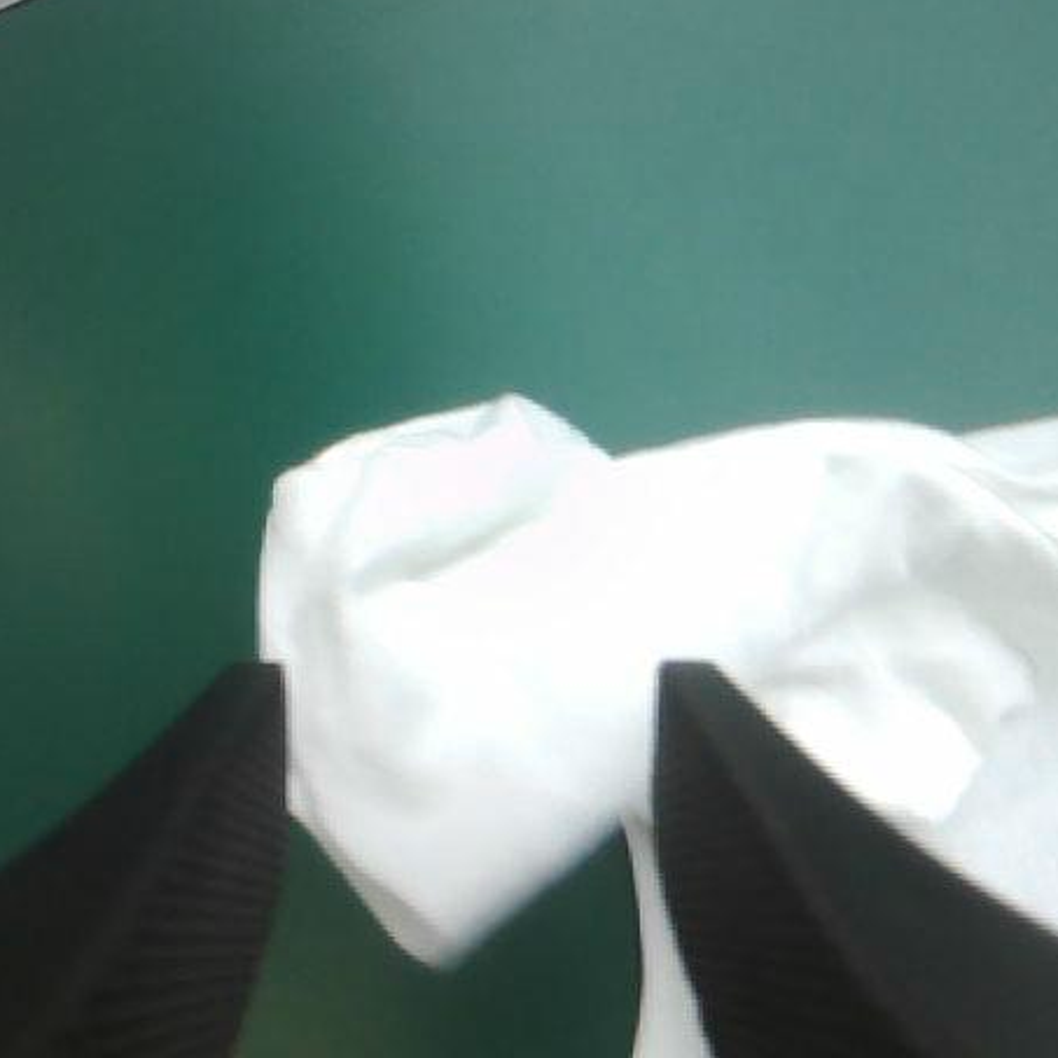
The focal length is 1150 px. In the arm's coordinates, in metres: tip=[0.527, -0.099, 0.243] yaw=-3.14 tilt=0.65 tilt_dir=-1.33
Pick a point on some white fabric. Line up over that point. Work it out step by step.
White fabric: at (479, 585)
Where the gripper would land: (584, 746)
Gap right in the picture ~ -0.021 m
Gap up in the picture ~ 0.034 m
Picture right, in the arm's axes = (cos(yaw), sin(yaw)) = (cos(-3.14), sin(-3.14)) = (-1.000, -0.002)
Picture up, in the arm's axes = (-sin(yaw), cos(yaw)) = (0.002, -1.000)
Move = gap right * picture right + gap up * picture up = -0.021 * (-1.000, -0.002) + 0.034 * (0.002, -1.000) = (0.021, -0.034) m
Goal = tip + move = (0.527, -0.099) + (0.021, -0.034) = (0.548, -0.133) m
Distance to move = sqrt(0.021**2 + (-0.034)**2) = 0.040 m
Lined up already (within 0.02 m)? 0.040 >= 0.02, so no
